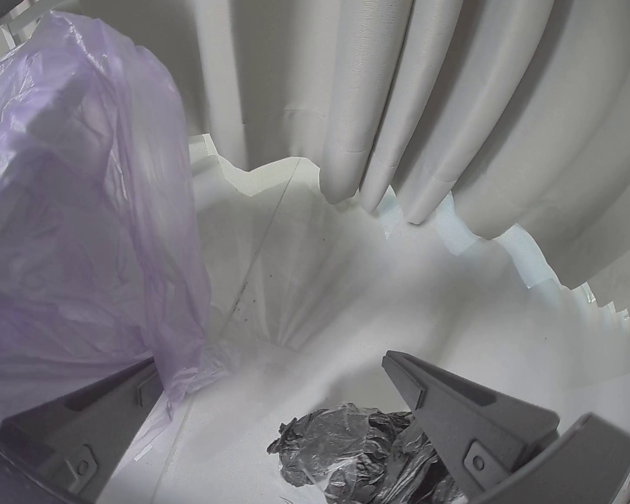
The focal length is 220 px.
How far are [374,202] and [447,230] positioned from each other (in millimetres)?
151

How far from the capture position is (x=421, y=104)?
181 millimetres

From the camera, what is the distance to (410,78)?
166mm

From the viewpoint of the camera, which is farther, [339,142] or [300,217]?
[300,217]

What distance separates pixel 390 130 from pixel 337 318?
21.1 cm

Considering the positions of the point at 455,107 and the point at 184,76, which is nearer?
the point at 455,107

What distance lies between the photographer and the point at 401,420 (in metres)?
0.125

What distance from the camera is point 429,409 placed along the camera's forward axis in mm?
67

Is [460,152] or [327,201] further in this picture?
[327,201]

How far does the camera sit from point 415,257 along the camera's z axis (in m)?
0.312

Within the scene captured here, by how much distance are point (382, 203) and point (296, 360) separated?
0.855 ft

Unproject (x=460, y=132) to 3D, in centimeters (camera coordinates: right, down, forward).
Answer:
(16.0, -12.3, 20.4)

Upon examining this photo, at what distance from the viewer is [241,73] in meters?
0.193

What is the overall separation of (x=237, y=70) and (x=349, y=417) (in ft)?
1.060

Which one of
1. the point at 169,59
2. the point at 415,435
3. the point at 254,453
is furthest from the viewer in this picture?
the point at 169,59

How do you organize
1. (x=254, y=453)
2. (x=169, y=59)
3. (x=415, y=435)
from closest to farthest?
(x=415, y=435) → (x=254, y=453) → (x=169, y=59)

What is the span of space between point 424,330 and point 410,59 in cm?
28.5

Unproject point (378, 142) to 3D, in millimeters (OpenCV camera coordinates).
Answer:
(73, -120, 233)

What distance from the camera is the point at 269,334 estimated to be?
9.26 inches

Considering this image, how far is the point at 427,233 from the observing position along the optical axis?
33.8 centimetres

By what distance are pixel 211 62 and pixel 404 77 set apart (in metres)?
0.211

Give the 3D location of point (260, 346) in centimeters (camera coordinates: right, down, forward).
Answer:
(-5.7, 10.3, 22.7)

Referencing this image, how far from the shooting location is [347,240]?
30.9cm
